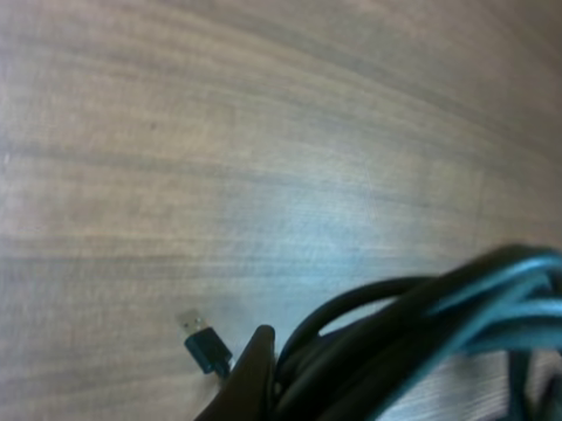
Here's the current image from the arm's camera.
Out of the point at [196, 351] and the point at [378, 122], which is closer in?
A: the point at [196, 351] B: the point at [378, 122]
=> A: the point at [196, 351]
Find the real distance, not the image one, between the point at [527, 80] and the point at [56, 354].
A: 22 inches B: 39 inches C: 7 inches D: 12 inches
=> A: 22 inches
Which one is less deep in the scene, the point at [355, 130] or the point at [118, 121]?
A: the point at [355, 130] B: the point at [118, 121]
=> B: the point at [118, 121]
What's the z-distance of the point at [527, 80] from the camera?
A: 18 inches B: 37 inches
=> A: 18 inches
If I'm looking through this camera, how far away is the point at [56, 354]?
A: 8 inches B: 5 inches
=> A: 8 inches
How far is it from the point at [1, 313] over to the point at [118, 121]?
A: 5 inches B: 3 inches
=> A: 5 inches
